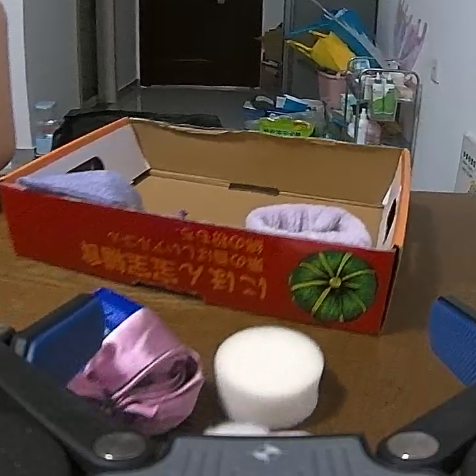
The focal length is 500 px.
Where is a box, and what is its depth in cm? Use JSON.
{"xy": [198, 183], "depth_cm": 58.6}
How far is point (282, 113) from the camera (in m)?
2.898
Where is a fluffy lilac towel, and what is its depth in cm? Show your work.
Position in the image: (336, 225)
Endpoints: (250, 212), (366, 230)
Apparent size = √((366 − 250)² + (230 − 212)²) = 117 px
True size ≈ 9.3 cm
Depth = focal length × true size ÷ apparent size = 500 × 9.3 ÷ 117 = 39.7 cm
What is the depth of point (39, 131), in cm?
275.6
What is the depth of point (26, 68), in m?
2.572
